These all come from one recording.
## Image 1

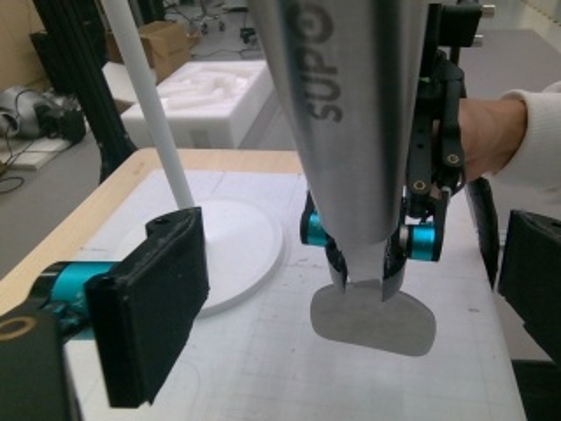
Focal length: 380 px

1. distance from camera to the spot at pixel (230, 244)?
around 0.474 meters
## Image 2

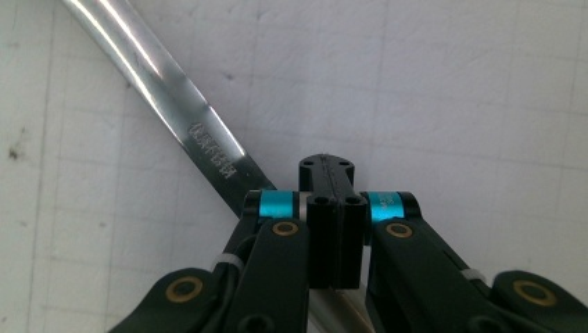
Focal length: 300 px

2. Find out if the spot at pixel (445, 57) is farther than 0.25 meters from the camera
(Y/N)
N
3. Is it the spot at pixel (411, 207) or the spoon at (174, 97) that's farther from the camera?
the spoon at (174, 97)
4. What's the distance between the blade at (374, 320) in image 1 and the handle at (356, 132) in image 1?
around 0.201 meters
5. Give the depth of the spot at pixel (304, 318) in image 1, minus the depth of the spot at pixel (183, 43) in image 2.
0.278 meters
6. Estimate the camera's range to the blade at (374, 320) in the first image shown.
around 0.241 meters
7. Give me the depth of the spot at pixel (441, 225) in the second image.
around 0.113 meters
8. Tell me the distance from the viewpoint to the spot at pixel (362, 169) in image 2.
around 0.113 meters
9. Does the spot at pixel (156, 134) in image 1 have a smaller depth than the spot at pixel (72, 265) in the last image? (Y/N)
N
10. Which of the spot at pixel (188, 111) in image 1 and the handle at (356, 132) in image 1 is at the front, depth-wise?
the handle at (356, 132) in image 1
